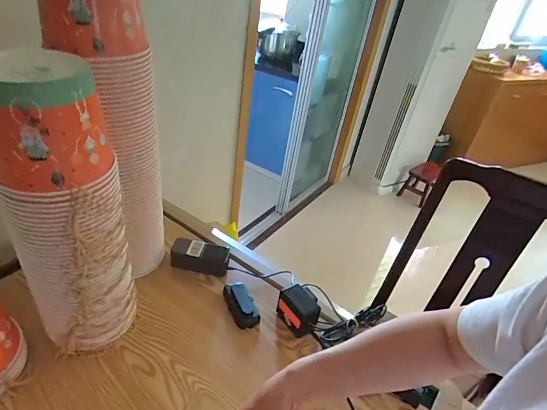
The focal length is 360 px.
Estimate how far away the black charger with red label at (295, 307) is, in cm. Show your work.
Edge pixels: (298, 284), (298, 337)
Physical span ≈ 10.7 cm
Span in the image = 337 - 284 = 53 px
Depth = focal length * physical span / span in the image = 360 * 10.7 / 53 = 72.7 cm
